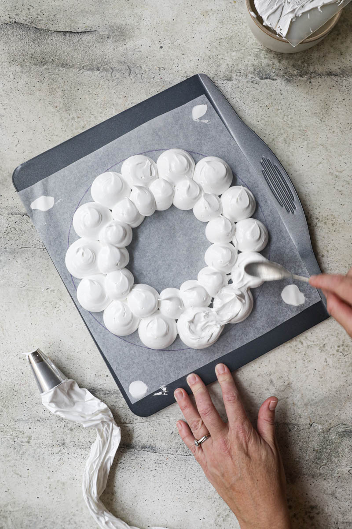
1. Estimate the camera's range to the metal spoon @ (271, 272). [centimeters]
Approximately 55.9 centimeters.
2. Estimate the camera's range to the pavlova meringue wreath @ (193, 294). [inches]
Estimated at 21.6 inches.
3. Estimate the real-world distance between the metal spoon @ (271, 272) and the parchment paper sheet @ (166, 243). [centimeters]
About 13.6 centimeters apart.
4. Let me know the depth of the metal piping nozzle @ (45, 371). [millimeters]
Maybe 566 millimeters.
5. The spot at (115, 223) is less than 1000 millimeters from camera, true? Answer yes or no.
Yes
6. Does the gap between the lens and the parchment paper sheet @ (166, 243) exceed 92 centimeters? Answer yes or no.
No
